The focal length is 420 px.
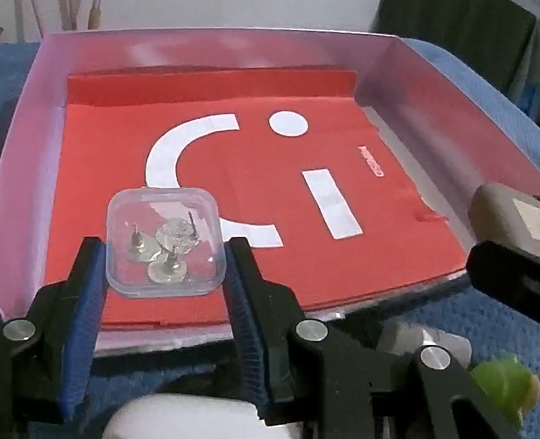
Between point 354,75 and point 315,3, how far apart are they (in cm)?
114.8

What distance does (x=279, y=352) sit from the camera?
0.082 meters

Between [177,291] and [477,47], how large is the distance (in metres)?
1.230

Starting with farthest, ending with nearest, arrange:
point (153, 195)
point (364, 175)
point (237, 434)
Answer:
point (364, 175) → point (237, 434) → point (153, 195)

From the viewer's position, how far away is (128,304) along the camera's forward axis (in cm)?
20.0

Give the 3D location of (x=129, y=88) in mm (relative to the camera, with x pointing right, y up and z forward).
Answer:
(-109, 103, 306)

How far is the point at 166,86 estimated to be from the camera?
316 mm

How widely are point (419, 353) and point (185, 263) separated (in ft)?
0.216

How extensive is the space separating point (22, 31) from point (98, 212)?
4.021ft

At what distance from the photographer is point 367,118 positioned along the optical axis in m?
0.362

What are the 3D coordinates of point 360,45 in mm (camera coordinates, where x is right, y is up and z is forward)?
(89, 151, 353)

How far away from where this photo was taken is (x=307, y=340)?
0.272ft

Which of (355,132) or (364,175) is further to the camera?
(355,132)

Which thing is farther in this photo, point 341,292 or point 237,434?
point 341,292

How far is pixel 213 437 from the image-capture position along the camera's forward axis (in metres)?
0.150

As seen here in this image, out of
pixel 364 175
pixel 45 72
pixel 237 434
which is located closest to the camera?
pixel 237 434

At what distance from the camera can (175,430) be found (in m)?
0.148

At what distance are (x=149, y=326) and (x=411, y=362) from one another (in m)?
0.144

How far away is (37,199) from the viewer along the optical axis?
223 mm

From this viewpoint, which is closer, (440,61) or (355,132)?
(355,132)

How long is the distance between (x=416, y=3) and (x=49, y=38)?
132.3cm

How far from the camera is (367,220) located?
0.279 m

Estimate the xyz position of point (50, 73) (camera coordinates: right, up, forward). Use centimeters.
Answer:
(-15.9, 10.5, 26.4)
